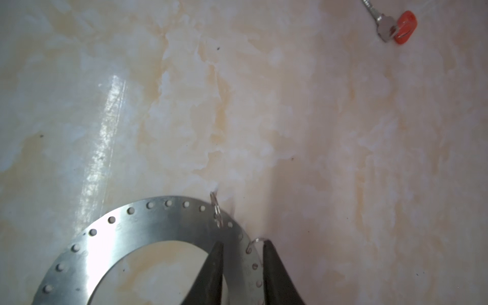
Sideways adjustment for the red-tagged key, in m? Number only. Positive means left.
-0.192
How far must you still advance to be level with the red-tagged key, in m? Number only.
0.176
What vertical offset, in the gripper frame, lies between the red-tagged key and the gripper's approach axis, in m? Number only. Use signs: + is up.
0.127
